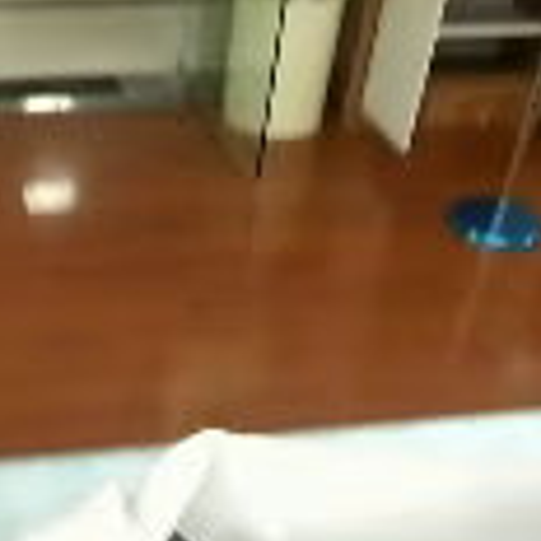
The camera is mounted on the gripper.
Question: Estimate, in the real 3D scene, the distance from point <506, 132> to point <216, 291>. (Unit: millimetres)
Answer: 1316 millimetres

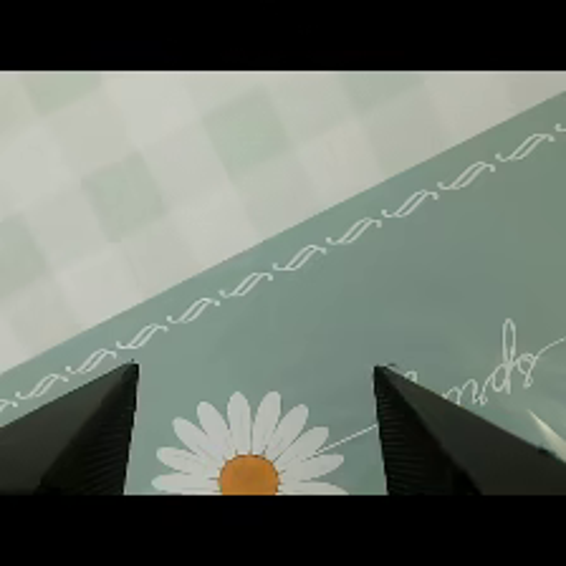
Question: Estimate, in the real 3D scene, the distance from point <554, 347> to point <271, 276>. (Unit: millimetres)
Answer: 175 millimetres

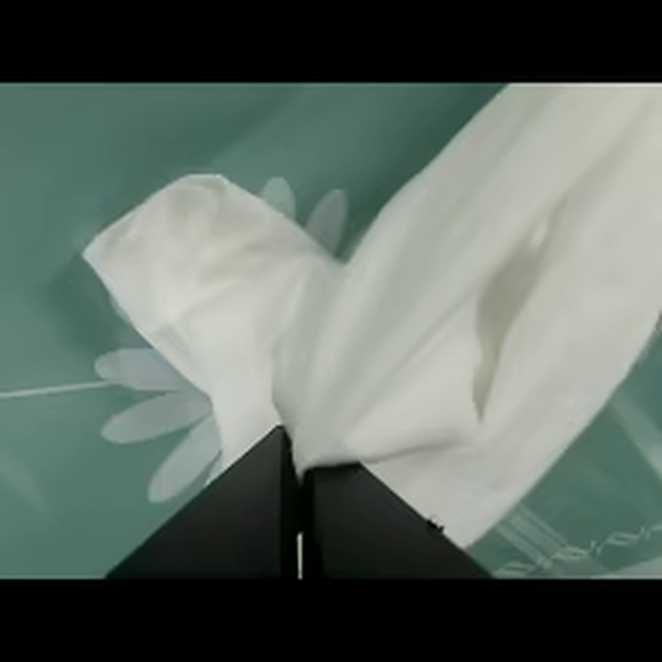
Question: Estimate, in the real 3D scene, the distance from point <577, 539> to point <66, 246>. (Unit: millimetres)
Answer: 274 millimetres

